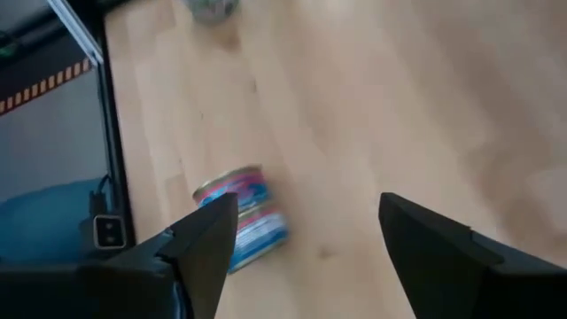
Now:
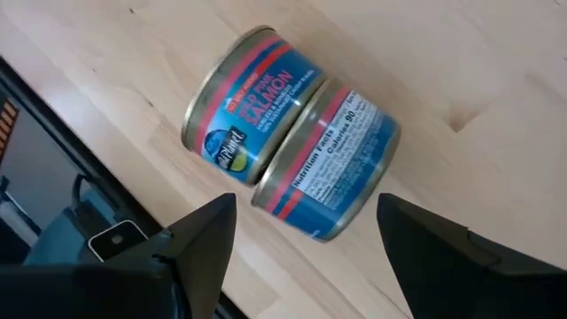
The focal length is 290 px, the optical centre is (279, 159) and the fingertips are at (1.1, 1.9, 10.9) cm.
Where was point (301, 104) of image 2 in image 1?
[254, 204]
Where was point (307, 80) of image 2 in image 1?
[262, 196]
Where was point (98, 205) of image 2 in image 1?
[107, 198]
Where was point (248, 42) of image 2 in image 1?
[247, 170]
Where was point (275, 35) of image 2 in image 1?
[260, 172]
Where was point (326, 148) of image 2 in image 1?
[252, 227]
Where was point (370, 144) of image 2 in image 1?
[271, 234]
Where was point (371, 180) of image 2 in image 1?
[263, 251]
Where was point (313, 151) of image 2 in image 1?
[246, 225]
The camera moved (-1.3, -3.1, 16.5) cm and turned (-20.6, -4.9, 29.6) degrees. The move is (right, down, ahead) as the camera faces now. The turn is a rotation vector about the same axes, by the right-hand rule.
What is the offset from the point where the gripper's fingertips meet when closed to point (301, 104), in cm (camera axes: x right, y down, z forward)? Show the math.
Same point in image 1: (254, 204)
Lens distortion: small
Corrected for the turn = (254, 204) rotated by (20.6, 4.9, -29.6) degrees = (277, 103)
Disparity in x = 277 - 301 = -24 px
Pixels from centre = 277 - 279 = -2 px
Depth = (focal length * move right - pixels from centre * move ahead) / disparity = (290 * (-1.3) - (-2) * 16.5) / (-24) = (-377 - (-33)) / (-24) = -344 / (-24) = 14.3 cm
Right of the camera = (x - centre x) * depth / focal length = (301 - 279) * 14.3 / 290 = 1.1 cm
Down from the camera = (y - centre y) * depth / focal length = (104 - 159) * 14.3 / 290 = -2.7 cm
From the fingertips = (right, down, depth) - fingertips = (1.1, -2.7, 14.3) - (1.1, 1.9, 10.9) = (0.0, -4.6, 3.4) cm
If I closed now, would that point be between the fingertips? no
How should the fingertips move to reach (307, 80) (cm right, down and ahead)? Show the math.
Same point in image 1: (262, 196)
Lens distortion: small
Corrected for the turn = (262, 196) rotated by (20.6, 4.9, -29.6) degrees = (280, 92)
Disparity in x = 280 - 307 = -27 px
Pixels from centre = 280 - 279 = 1 px
Depth = (focal length * move right - pixels from centre * move ahead) / disparity = (290 * (-1.3) - 1 * 16.5) / (-27) = (-377 - 16.5) / (-27) = -393.5 / (-27) = 14.6 cm
Right of the camera = (x - centre x) * depth / focal length = (307 - 279) * 14.6 / 290 = 1.4 cm
Down from the camera = (y - centre y) * depth / focal length = (80 - 159) * 14.6 / 290 = -4.0 cm
From the fingertips = (right, down, depth) - fingertips = (1.4, -4.0, 14.6) - (1.1, 1.9, 10.9) = (0.3, -5.9, 3.7) cm
If I closed now, would that point be between the fingertips? no
